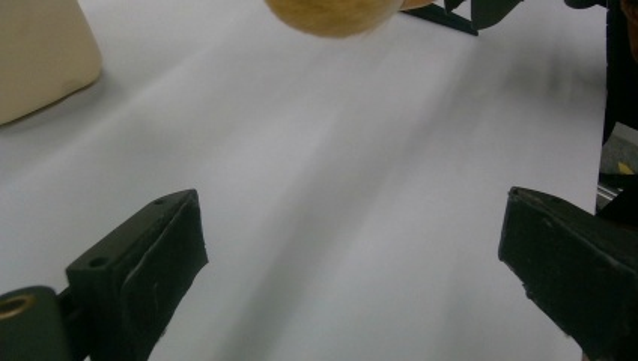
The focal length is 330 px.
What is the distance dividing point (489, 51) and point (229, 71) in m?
0.24

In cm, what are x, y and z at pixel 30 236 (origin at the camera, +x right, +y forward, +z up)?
(-13.7, 15.4, -2.7)

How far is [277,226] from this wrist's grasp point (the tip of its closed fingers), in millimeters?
74

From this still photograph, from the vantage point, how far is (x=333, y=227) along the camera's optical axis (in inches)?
7.19

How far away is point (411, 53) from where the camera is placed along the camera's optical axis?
0.29m

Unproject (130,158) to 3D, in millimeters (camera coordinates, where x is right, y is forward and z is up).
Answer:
(-108, 185, 13)

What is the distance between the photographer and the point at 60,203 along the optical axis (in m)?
0.16

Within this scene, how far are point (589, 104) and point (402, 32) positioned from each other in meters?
0.18

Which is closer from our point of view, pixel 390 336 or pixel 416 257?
pixel 390 336

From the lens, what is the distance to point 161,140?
0.639 ft

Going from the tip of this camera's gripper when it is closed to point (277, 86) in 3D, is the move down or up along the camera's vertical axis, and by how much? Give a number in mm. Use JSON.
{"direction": "up", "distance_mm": 76}

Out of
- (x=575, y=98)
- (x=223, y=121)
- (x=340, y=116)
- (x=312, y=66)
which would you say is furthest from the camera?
(x=575, y=98)

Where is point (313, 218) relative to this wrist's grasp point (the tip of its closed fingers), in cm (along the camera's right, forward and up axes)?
(-1.3, 7.0, -1.4)

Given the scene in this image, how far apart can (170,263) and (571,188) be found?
0.865ft

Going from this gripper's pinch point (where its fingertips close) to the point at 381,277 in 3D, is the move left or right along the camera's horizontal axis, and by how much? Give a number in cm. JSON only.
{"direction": "right", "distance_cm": 2.3}

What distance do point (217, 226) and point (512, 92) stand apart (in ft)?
0.87

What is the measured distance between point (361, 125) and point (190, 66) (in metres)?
0.13

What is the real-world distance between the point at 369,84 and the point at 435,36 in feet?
0.35

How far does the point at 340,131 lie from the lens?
222 millimetres

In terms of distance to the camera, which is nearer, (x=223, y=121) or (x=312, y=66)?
(x=223, y=121)

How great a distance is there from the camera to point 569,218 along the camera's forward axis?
7.0 centimetres

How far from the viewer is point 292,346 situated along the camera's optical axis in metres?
0.15

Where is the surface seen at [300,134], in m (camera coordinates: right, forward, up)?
(-0.013, 0.215, 0.030)

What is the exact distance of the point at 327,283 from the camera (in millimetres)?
166

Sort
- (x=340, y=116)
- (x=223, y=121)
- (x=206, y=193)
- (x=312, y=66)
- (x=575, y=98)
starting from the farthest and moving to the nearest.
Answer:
1. (x=575, y=98)
2. (x=312, y=66)
3. (x=340, y=116)
4. (x=223, y=121)
5. (x=206, y=193)

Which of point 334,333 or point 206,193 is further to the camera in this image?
point 206,193

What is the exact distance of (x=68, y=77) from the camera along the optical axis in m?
0.19
